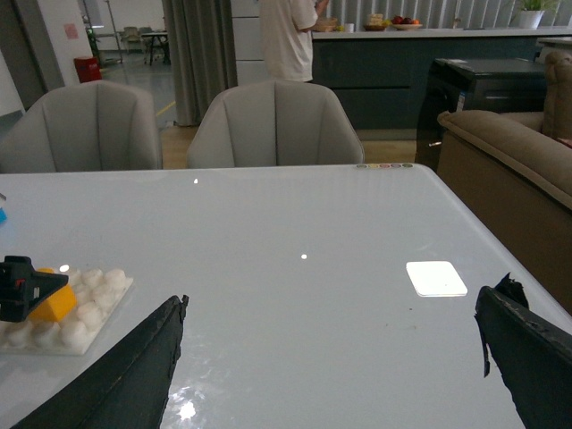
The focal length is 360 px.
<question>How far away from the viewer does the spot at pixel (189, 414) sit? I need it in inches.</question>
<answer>13 inches</answer>
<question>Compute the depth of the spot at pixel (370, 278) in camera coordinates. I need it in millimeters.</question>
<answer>517 millimeters</answer>
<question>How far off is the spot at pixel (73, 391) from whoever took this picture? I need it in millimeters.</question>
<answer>66 millimeters</answer>
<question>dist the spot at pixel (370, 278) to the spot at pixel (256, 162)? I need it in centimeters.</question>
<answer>62 centimeters</answer>
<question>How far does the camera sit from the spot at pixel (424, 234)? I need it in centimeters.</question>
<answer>62 centimeters</answer>
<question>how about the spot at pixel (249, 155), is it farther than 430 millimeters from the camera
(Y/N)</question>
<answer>Y</answer>
